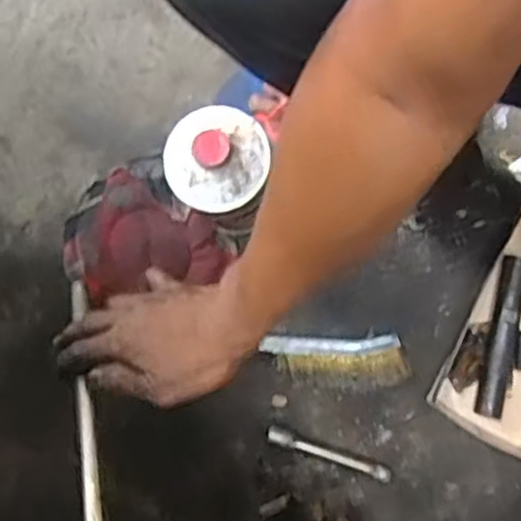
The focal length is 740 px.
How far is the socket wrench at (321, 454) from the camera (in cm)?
71.4
